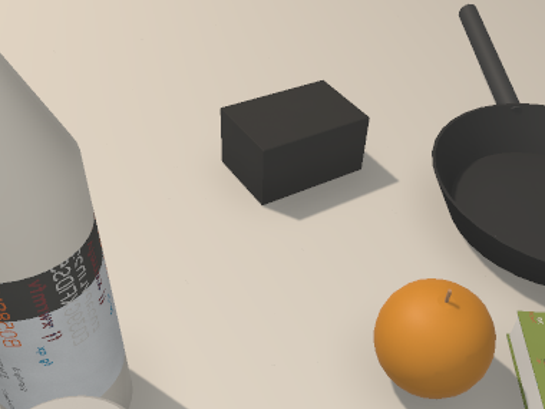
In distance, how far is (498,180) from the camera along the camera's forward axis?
0.596m

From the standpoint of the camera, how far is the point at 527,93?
0.732 m

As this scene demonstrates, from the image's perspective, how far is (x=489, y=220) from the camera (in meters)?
0.550

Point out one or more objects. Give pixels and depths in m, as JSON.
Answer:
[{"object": "box", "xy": [293, 139], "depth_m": 0.535}]

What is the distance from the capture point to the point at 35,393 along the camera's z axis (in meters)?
0.339

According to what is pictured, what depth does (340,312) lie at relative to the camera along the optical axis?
1.540ft

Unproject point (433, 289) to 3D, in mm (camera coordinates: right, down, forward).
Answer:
(104, 54, 392)

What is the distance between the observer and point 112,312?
0.354 metres

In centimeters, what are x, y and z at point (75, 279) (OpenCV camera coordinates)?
(-9.3, 3.6, 30.6)

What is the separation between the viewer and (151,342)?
44.4 cm

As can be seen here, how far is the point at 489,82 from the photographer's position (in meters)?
0.660
